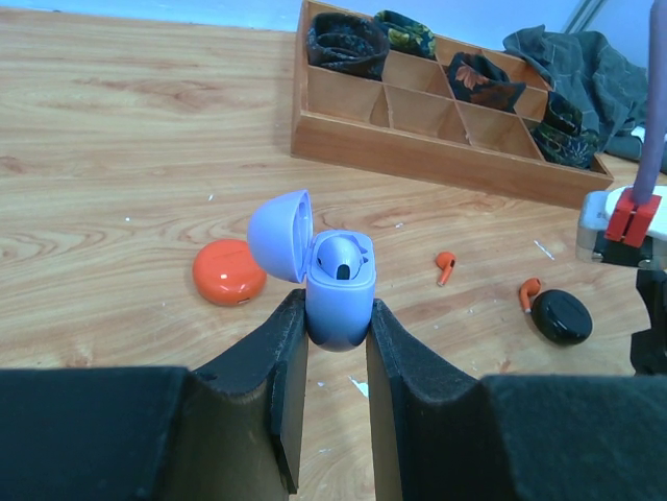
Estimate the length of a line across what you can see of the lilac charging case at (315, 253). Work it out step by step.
Physical size ~ 4.7 cm
Edges: (276, 197), (367, 327)
Size in pixels = sqrt((367 - 276)**2 + (327 - 197)**2) = 159 px
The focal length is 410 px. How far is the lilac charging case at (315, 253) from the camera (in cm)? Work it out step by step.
Distance = focal length * physical size / size in pixels = 410 * 4.7 / 159 = 12.1 cm
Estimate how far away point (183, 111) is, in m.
0.392
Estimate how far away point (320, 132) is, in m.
0.369
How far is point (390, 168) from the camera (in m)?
0.407
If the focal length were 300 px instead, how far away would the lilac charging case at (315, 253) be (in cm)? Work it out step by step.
Distance = focal length * physical size / size in pixels = 300 * 4.7 / 159 = 8.9 cm
